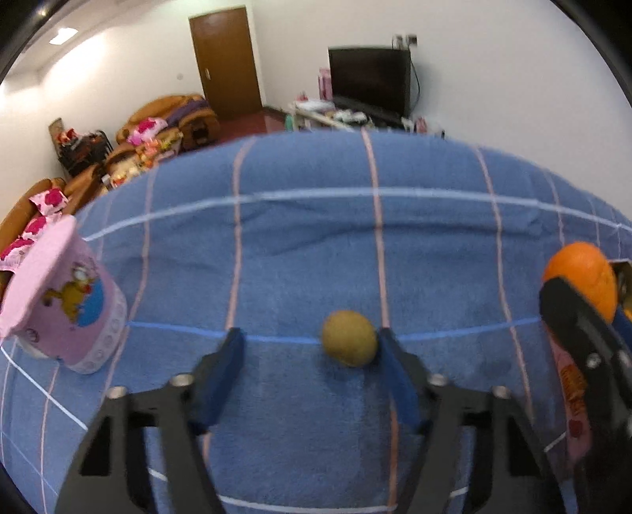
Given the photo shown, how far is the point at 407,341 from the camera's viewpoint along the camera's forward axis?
0.420ft

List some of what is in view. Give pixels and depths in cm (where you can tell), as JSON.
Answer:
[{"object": "small greenish-brown fruit", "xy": [350, 343], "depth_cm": 10.2}, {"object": "pink mug", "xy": [63, 305]}, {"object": "orange", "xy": [580, 273]}]

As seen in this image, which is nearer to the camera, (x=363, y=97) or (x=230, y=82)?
(x=363, y=97)

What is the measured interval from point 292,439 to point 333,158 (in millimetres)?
171

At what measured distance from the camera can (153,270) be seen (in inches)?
6.78

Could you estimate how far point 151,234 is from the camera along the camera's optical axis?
0.173 metres

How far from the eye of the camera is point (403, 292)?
0.465 feet

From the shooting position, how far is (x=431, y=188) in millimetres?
142

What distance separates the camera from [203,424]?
0.187 feet

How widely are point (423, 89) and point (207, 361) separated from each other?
1.566 meters

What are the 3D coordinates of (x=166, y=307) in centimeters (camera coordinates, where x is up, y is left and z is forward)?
(-2.7, 10.5, 15.6)

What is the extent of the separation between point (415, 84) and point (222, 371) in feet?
5.194

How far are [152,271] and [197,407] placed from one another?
0.154m

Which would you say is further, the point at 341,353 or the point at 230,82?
the point at 230,82

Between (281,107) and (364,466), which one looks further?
(281,107)

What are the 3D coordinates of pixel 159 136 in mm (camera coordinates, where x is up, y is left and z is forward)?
(1548, 1726, 2083)

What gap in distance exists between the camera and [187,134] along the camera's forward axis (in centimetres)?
228.5

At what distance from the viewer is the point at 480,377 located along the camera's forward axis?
0.106 metres
